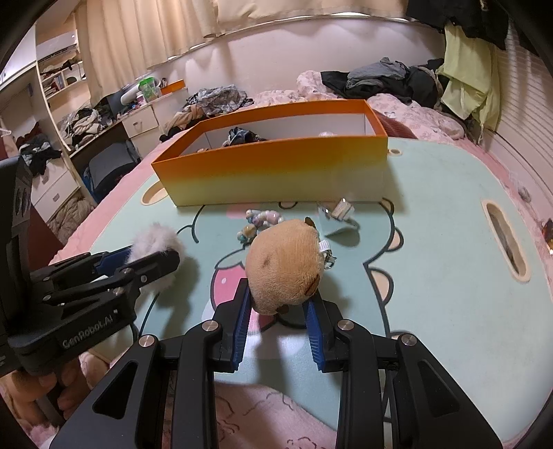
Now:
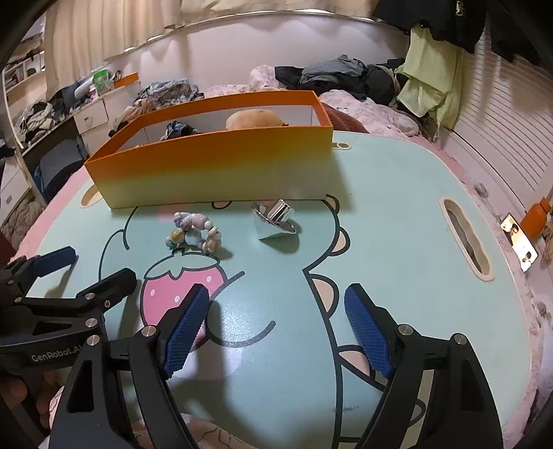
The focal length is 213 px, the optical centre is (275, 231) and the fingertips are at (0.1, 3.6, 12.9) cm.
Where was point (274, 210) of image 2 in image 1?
[337, 209]
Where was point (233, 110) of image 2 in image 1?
[291, 117]
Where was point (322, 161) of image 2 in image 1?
[378, 167]
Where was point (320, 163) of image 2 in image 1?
[376, 168]
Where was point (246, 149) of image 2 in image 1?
[311, 156]
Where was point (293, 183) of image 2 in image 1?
[352, 186]
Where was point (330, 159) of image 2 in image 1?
[385, 165]
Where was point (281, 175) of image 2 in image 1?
[341, 179]
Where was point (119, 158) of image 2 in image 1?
[186, 160]
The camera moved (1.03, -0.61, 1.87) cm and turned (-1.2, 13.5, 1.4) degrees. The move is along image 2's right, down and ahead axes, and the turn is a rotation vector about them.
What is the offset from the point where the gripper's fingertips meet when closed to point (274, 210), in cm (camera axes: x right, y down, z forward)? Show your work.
In image 1: (337, 209)
Lens distortion: too large to triangulate
Depth by eye ≈ 14.2 cm
Right of the camera = (x - centre x) · depth / focal length = (274 - 275) · 14.2 / 213 = -0.1 cm
Down from the camera = (y - centre y) · depth / focal length = (210 - 231) · 14.2 / 213 = -1.4 cm
Offset = (right, down, depth) - fingertips = (-0.1, -1.4, 14.2) - (0.1, 3.6, 12.9) = (-0.2, -5.0, 1.3) cm
If I closed now, would that point be between the fingertips? no
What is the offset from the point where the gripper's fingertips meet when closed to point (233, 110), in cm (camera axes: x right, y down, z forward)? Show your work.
In image 1: (291, 117)
Lens distortion: too large to triangulate
Depth by eye ≈ 22.5 cm
Right of the camera ≈ -5.1 cm
Down from the camera ≈ -14.8 cm
Offset = (right, down, depth) - fingertips = (-5.1, -14.8, 22.5) - (0.1, 3.6, 12.9) = (-5.2, -18.4, 9.6) cm
If I closed now, would that point be between the fingertips? no
